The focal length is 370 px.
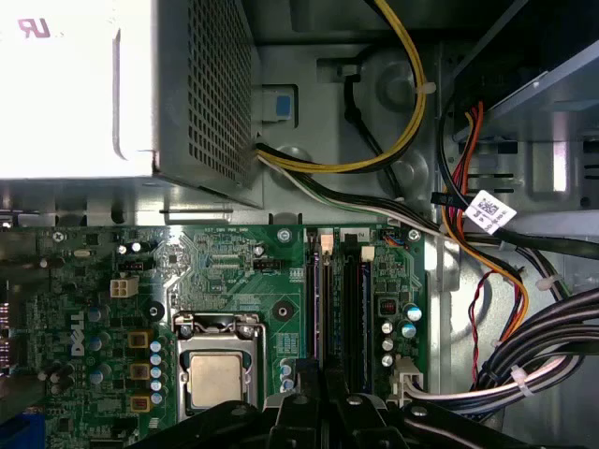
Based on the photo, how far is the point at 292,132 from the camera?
221mm

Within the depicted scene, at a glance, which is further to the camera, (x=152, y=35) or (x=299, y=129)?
(x=299, y=129)

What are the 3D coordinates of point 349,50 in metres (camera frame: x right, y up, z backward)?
(0.031, 0.105, -0.219)

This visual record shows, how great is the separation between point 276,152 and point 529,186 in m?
0.15

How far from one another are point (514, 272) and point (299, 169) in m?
0.12

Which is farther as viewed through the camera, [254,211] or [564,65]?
[254,211]

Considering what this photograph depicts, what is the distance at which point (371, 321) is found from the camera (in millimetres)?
200

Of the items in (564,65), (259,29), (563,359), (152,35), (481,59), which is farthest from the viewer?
(259,29)

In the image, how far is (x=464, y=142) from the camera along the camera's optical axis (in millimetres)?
209

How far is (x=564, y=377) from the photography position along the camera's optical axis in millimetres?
137

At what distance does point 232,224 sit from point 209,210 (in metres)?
0.02

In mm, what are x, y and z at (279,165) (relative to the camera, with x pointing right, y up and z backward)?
(-10, 33, -195)

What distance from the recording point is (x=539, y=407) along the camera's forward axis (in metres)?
0.22

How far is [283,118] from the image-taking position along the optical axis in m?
0.22

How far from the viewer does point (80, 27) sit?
0.07m

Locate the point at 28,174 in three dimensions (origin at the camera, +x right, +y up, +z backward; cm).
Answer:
(-5.3, 1.1, -7.2)

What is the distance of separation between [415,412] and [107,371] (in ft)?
0.60

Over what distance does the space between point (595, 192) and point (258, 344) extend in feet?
0.69

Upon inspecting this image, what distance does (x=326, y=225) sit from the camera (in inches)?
8.22

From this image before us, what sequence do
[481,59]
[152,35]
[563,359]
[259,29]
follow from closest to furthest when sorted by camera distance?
1. [152,35]
2. [563,359]
3. [481,59]
4. [259,29]

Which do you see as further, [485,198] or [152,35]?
[485,198]

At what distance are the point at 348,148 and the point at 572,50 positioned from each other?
11.8 cm

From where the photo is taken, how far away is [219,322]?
0.21m
